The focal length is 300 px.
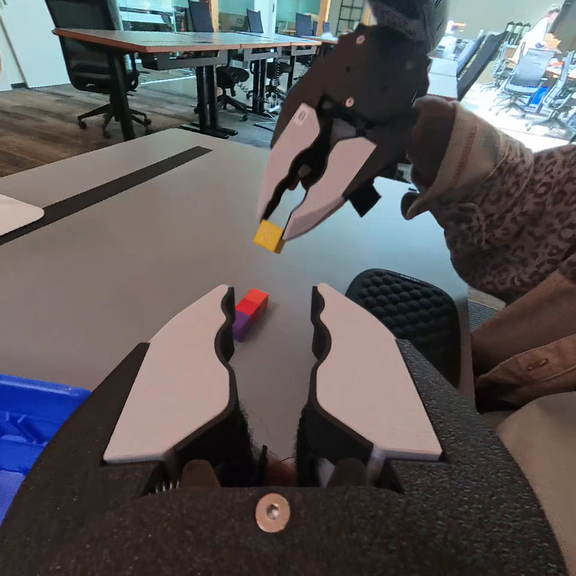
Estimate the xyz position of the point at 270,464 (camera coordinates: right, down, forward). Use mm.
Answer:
(-14, 131, 207)

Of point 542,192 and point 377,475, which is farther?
point 542,192

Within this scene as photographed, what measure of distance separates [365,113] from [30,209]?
1.566 ft

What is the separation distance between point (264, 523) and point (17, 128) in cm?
394.8

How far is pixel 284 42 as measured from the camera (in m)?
3.450

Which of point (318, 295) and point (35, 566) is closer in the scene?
point (35, 566)

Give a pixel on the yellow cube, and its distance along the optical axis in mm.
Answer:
[268,236], 245 mm

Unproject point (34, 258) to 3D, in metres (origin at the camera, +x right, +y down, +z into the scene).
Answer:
(-0.309, -0.034, 0.347)

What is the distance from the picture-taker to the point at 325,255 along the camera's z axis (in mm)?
434

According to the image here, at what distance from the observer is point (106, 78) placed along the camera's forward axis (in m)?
2.545

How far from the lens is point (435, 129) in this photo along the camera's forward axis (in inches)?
10.78

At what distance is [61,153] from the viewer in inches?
93.33

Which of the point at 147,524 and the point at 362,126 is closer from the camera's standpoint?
the point at 147,524

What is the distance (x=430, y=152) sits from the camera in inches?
11.04

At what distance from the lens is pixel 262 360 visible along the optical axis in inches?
10.95

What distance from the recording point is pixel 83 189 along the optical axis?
49.8cm

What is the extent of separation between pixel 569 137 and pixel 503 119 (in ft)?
3.475

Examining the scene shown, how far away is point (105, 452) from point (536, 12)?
287.82 inches
